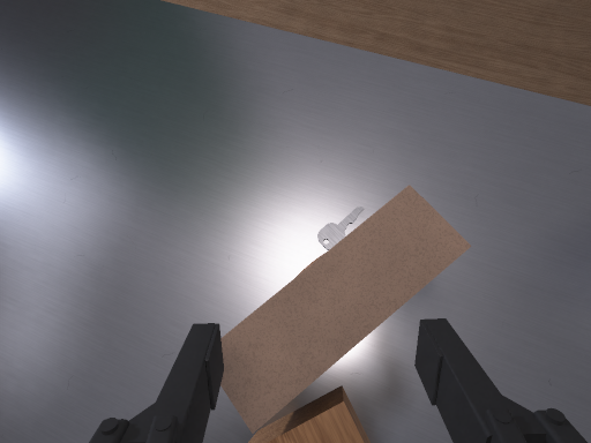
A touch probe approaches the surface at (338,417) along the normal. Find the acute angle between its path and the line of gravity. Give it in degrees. 0
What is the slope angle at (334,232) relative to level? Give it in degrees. 0
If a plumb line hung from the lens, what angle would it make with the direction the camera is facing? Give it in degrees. 18
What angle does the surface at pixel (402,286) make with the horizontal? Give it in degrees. 0
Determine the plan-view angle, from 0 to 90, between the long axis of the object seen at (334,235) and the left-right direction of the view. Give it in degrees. 42
